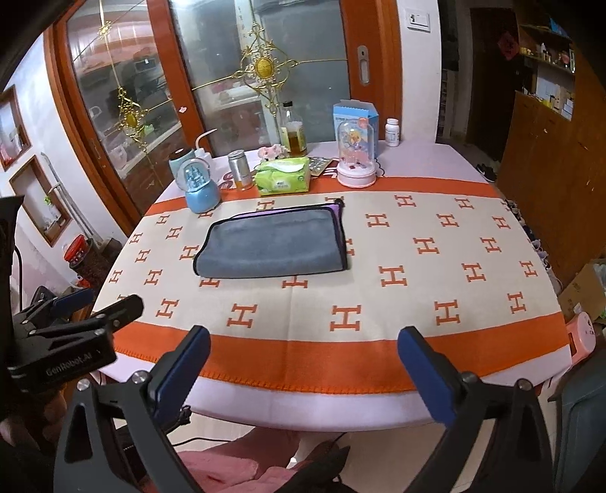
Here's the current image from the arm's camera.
For this image, is the camera closer to the spot at column 413, row 220 or not, when compared with the spot at column 247, row 344? True or false?
=> false
Is the spot at column 455, row 126 nearer to the camera than the spot at column 143, row 335, or the other way round? Reply in plain English.
=> The spot at column 143, row 335.
How far away does the spot at column 454, row 250 sit from the point where this was shot (inches)? Reply in plain English.
=> Looks like 16.0in.
What's the distance from my viewpoint to the spot at column 295, row 237 (inches)? Reply in plain English.
=> Somewhere near 18.5in.
Along the viewing direction, how far away is the spot at column 292, row 201 (inches)? Reply in plain English.
=> Close to 22.5in.
